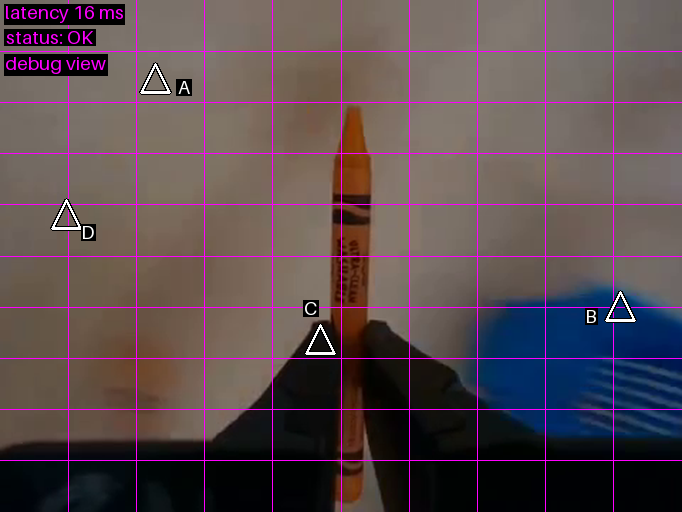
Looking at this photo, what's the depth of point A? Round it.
15 centimetres.
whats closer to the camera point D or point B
Point D.
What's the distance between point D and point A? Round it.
5 centimetres.
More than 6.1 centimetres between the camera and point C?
Yes.
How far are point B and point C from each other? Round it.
18 centimetres.
